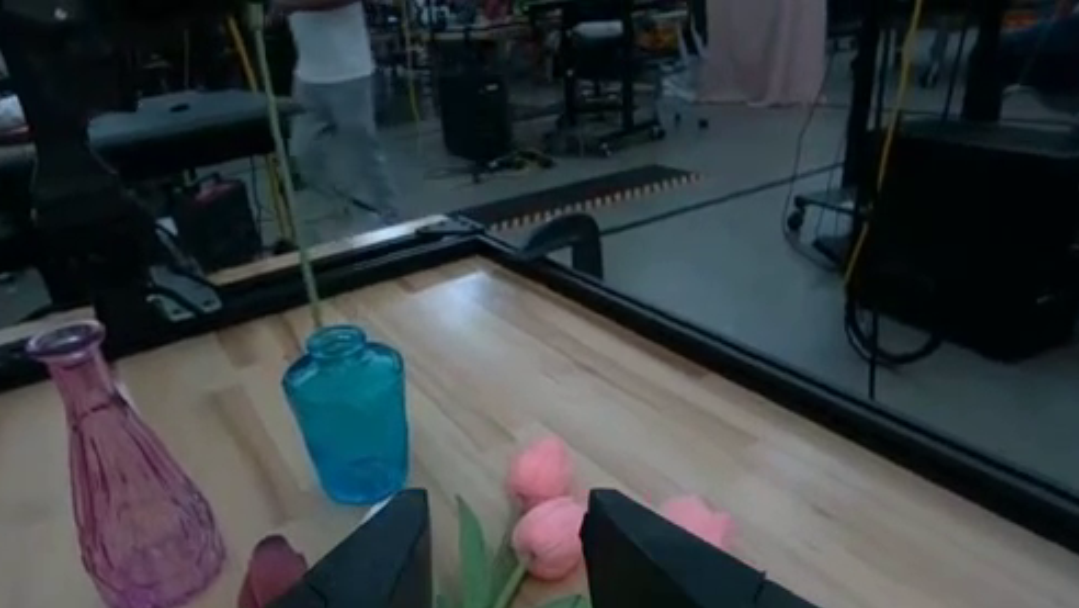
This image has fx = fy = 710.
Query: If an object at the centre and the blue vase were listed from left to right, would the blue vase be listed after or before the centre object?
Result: before
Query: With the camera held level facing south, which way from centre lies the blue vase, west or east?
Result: east
